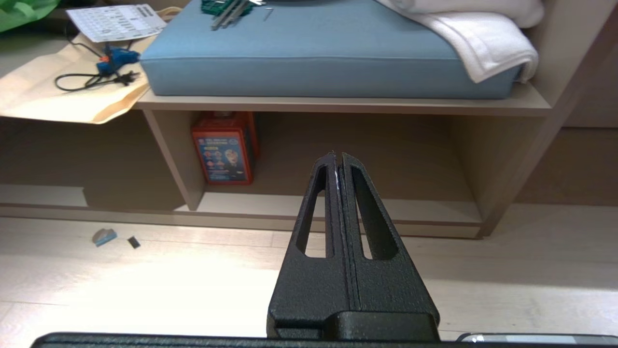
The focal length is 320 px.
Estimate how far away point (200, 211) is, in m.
0.872
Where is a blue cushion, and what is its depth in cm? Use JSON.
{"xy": [331, 47], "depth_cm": 57.7}
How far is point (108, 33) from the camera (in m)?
0.801
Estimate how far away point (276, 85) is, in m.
0.607
